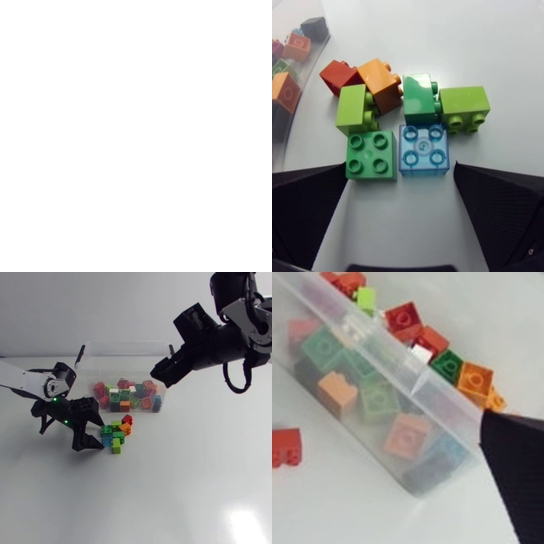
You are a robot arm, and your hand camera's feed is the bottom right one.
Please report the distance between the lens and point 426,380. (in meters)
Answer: approximately 0.192 meters
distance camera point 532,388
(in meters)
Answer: approximately 0.371 meters
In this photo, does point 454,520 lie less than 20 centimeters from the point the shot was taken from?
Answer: no
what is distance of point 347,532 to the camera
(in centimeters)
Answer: approximately 31.7 centimeters
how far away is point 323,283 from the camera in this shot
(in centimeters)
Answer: approximately 21.0 centimeters
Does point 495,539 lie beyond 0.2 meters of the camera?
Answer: yes
